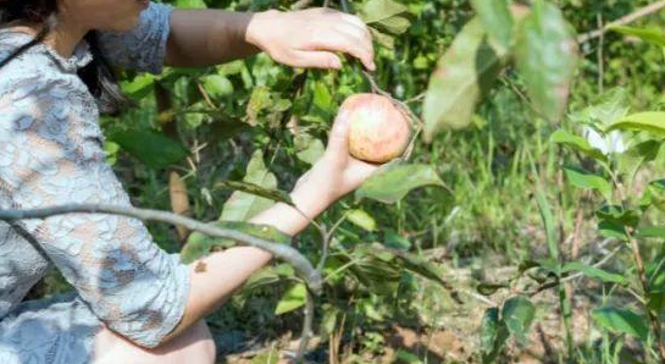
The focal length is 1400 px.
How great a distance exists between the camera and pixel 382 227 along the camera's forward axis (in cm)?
304

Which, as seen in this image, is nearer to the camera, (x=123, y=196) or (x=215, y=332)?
(x=123, y=196)

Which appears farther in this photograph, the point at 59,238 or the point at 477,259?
the point at 477,259

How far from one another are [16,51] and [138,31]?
1.31 feet

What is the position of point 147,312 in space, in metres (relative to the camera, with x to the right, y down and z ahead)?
(-0.25, 0.18, 1.88)

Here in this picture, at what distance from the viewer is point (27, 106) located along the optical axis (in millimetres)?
1812

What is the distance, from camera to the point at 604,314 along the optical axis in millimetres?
1851

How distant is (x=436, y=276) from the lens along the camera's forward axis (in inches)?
68.7

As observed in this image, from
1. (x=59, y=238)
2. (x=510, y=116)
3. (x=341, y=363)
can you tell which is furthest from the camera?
(x=510, y=116)

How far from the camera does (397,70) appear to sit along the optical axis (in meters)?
3.06

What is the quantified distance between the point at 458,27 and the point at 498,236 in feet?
2.76

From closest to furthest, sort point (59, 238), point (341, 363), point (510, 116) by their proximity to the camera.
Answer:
point (59, 238) < point (341, 363) < point (510, 116)

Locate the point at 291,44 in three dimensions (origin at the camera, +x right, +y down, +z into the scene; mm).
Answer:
(-60, -198, 2018)

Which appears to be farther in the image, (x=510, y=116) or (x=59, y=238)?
(x=510, y=116)

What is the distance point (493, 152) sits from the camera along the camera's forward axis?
371cm

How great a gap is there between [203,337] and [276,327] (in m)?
0.72

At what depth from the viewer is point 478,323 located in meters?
2.77

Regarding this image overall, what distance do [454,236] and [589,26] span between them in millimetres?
1517

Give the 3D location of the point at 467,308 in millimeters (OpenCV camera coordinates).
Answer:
(268, 251, 2831)

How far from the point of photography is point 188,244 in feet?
5.36

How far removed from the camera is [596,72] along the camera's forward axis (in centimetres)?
453

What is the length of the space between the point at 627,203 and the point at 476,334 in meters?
0.74

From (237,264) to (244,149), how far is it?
0.81 meters
